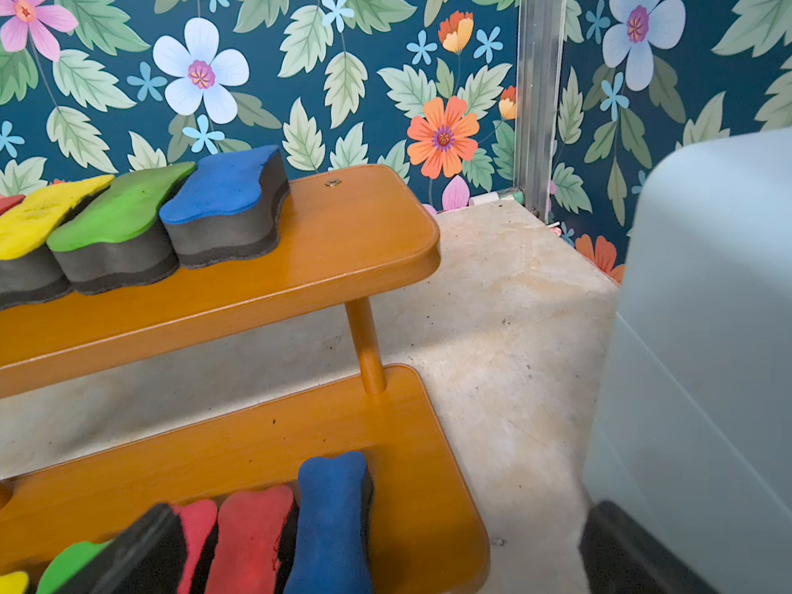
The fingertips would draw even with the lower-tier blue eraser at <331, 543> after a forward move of 5.4 cm.
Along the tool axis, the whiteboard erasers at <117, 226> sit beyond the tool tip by 8.3 cm.
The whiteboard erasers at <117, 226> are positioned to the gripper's left.
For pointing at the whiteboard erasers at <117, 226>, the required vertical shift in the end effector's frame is up.
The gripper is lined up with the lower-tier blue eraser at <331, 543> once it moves 1.8 cm left and 8.8 cm down.
